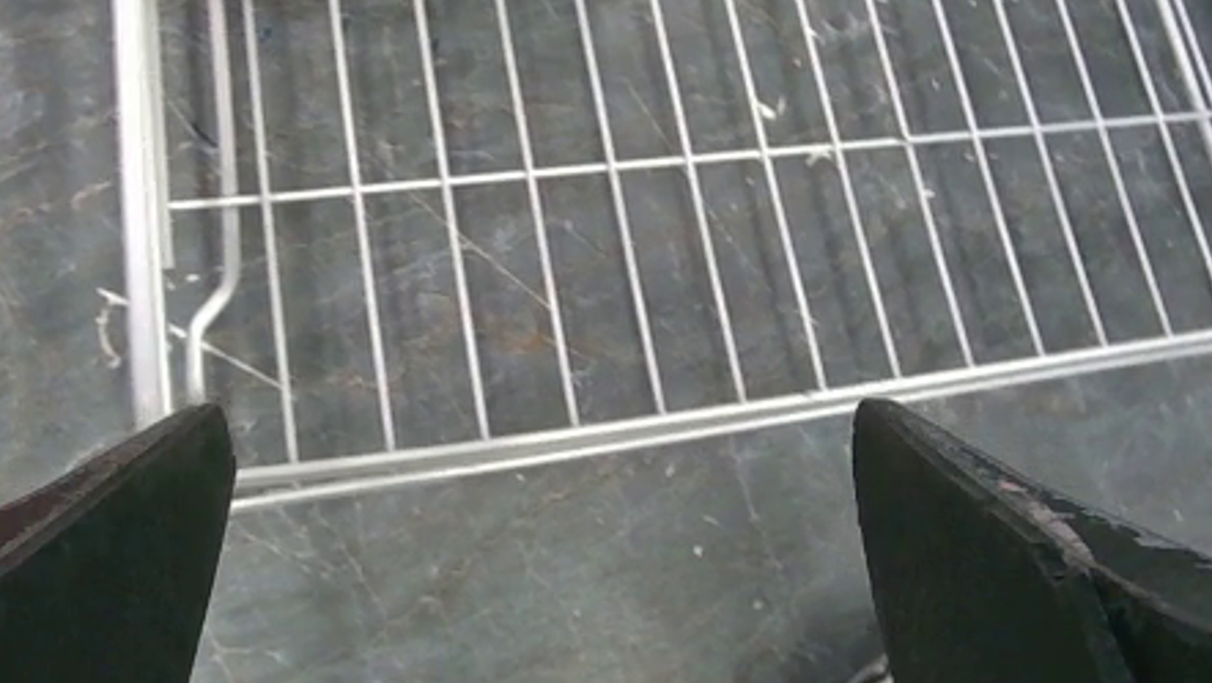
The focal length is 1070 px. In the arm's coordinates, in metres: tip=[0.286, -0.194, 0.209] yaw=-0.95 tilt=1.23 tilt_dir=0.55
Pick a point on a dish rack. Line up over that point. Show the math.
Dish rack: at (925, 111)
Spot straight below the gripper: (415, 562)
Offset right in the image ≈ 0.192 m
Offset up in the image ≈ 0.175 m
Image right, in the arm's axes = (cos(yaw), sin(yaw)) = (cos(-0.95), sin(-0.95)) = (0.582, -0.813)
Image up, in the arm's axes = (-sin(yaw), cos(yaw)) = (0.813, 0.582)
Move = offset right * image right + offset up * image up = 0.192 * (0.582, -0.813) + 0.175 * (0.813, 0.582) = (0.254, -0.054) m
New position = tip + move = (0.286, -0.194) + (0.254, -0.054) = (0.540, -0.248) m
Length of the move = sqrt(0.254^2 + (-0.054)^2) = 0.260 m
Already lined up (within 0.02 m)? 0.260 >= 0.02, so no
